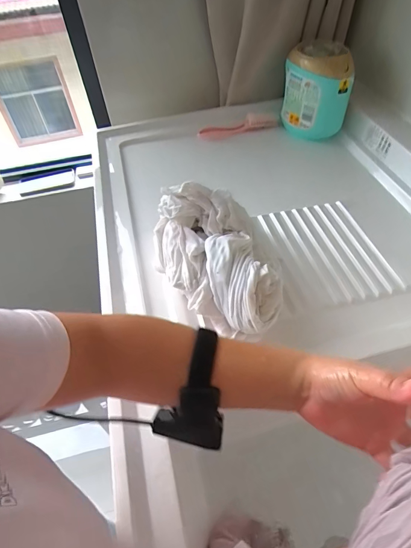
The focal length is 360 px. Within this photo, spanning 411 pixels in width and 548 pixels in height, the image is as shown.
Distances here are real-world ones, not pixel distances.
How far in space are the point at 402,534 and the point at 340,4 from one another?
3.053 feet

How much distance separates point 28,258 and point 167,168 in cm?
59.3

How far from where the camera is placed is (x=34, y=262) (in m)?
1.199

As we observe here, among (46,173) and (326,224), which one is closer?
(326,224)

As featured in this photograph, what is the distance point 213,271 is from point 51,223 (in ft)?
2.759

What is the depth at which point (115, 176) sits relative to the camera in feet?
3.430

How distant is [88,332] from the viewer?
0.308 metres

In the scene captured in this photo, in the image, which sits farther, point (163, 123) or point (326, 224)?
point (163, 123)

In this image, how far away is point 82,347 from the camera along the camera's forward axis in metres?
0.301

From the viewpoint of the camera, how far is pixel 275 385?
322mm

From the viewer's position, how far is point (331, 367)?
0.311m

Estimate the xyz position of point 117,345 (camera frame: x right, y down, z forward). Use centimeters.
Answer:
(-7.8, 6.4, 31.7)

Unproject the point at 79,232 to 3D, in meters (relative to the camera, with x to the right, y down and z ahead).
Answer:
(-0.402, -0.134, 1.143)

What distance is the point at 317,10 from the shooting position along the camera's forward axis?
75.7 centimetres

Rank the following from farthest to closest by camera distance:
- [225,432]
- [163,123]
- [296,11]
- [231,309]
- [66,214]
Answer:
1. [66,214]
2. [163,123]
3. [296,11]
4. [225,432]
5. [231,309]

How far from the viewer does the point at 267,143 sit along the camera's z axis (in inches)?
33.83

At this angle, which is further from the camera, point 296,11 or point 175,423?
point 296,11

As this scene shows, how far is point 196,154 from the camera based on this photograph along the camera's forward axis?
0.875m

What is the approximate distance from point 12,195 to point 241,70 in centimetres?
76.3

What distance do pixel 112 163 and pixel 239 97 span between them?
378 millimetres

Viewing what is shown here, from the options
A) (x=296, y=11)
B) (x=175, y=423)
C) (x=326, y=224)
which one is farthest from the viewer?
(x=296, y=11)

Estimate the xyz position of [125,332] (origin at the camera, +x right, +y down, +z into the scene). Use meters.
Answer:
(-0.073, 0.053, 0.325)

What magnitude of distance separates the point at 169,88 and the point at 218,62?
0.151 m
